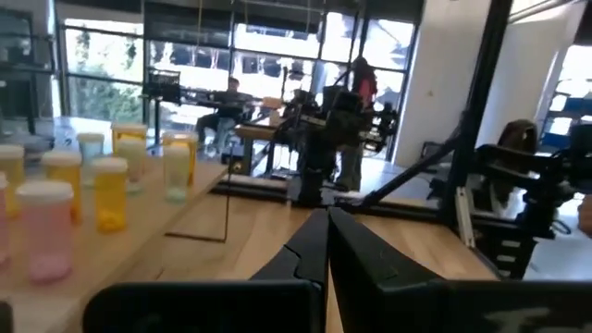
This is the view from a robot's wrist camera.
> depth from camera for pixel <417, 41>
around 4326 millimeters
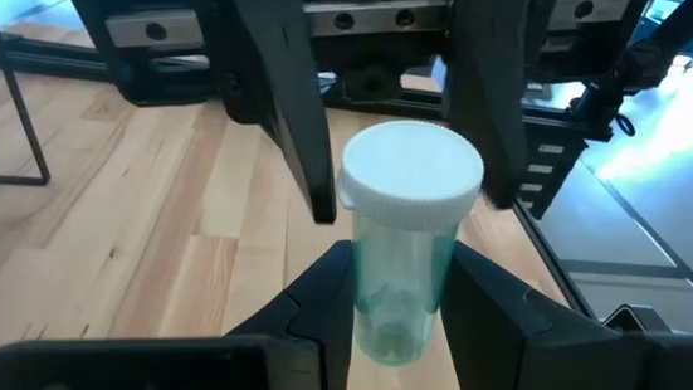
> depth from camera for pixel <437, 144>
around 76 millimeters
